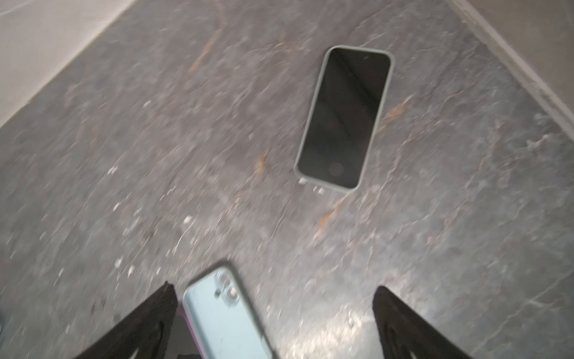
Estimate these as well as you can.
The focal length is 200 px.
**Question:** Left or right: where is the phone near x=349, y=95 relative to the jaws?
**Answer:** right

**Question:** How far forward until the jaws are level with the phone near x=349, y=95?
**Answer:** approximately 180 mm

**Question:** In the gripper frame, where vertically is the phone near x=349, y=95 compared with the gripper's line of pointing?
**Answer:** up: 66 mm

